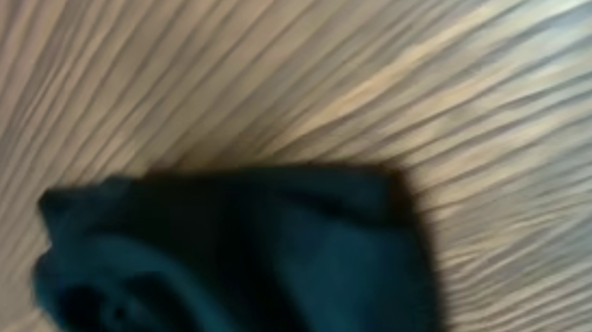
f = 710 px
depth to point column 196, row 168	12.4 in
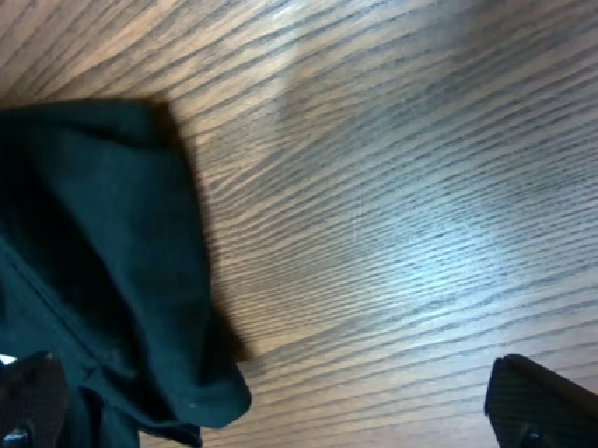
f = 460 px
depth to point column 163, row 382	8.2 in
